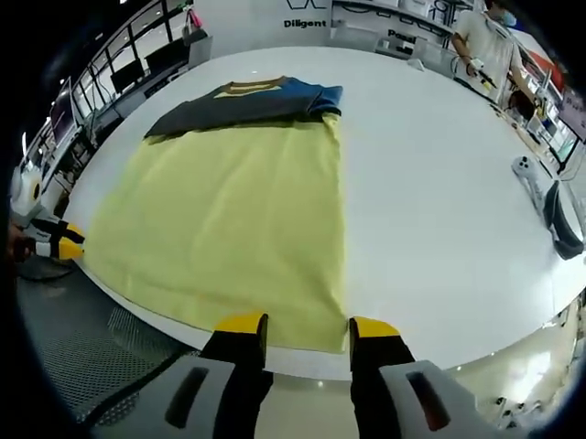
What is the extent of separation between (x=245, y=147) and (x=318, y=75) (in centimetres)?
31.1

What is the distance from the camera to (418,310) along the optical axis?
0.119 m

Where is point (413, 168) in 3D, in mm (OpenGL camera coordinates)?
(124, 69, -187)

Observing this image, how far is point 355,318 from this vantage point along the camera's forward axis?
0.102 meters

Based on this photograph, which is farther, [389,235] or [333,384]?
[389,235]

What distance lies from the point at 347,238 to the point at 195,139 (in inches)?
9.64

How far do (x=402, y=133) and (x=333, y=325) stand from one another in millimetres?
254

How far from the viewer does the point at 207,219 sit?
0.522 ft

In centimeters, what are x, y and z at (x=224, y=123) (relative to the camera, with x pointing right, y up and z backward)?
(-11.4, 15.2, -23.1)

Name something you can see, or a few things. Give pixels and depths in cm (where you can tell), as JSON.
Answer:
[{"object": "garment", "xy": [248, 101], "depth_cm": 26.3}, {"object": "sheet", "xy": [229, 219], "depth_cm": 15.8}, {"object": "person", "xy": [490, 41]}]

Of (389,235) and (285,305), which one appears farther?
(389,235)

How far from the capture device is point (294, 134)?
21.3 cm

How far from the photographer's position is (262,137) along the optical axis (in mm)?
213

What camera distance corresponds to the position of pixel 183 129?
0.765 ft

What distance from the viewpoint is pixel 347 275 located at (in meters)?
0.135

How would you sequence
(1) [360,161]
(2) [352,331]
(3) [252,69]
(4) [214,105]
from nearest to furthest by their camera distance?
1. (2) [352,331]
2. (1) [360,161]
3. (4) [214,105]
4. (3) [252,69]

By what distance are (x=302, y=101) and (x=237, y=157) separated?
0.413 feet

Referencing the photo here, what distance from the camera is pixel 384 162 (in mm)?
190
